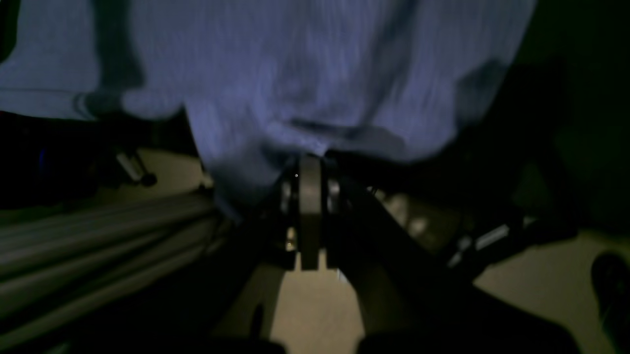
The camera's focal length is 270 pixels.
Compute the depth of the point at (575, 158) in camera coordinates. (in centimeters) 13.9cm
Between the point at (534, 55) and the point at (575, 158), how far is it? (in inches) 2.3in
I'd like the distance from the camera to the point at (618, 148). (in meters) 0.132m
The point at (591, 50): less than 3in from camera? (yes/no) no
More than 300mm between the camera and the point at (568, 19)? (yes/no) no
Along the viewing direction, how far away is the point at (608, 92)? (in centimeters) 13.0cm
